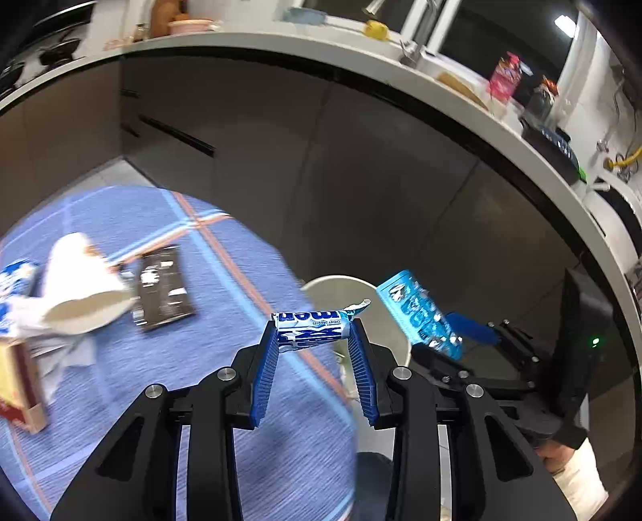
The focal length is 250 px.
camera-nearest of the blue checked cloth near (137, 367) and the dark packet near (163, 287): The blue checked cloth
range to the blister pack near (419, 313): 190 mm
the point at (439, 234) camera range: 472 mm
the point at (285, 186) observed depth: 626 mm
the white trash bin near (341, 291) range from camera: 411 mm
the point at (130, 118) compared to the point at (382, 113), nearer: The point at (382, 113)
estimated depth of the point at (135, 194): 256 mm
